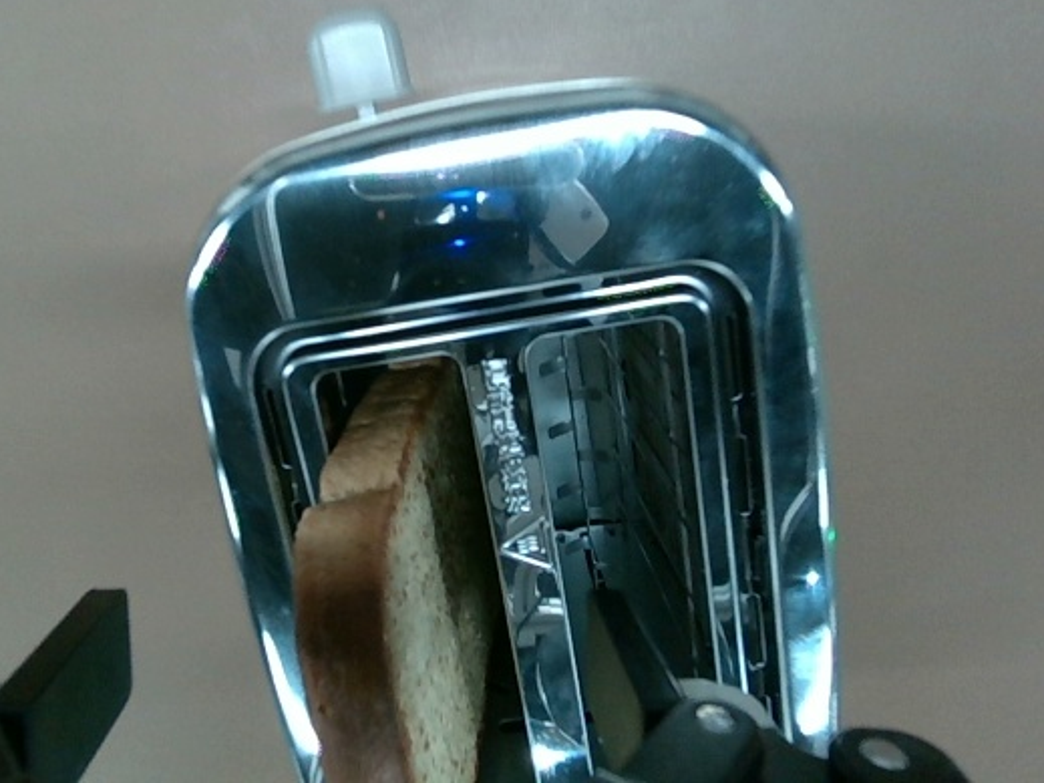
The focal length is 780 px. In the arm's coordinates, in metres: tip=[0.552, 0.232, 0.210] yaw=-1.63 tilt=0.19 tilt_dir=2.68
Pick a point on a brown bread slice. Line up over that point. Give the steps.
Brown bread slice: at (395, 576)
Where the gripper would land: (360, 603)
Error right in the image ≈ 0.007 m
Error up in the image ≈ 0.001 m
Image right, in the arm's axes = (cos(yaw), sin(yaw)) = (cos(-1.63), sin(-1.63)) = (-0.059, -0.998)
Image up, in the arm's axes = (-sin(yaw), cos(yaw)) = (0.998, -0.059)
Move = error right × image right + error up × image up = 0.007 × (-0.059, -0.998) + 0.001 × (0.998, -0.059) = (0.001, -0.007) m
Goal = tip + move = (0.552, 0.232) + (0.001, -0.007) = (0.553, 0.225) m
Length of the move = √(0.001² + (-0.007)²) = 0.007 m
Lined up already (within 0.02 m)? 0.007 < 0.02, so yes
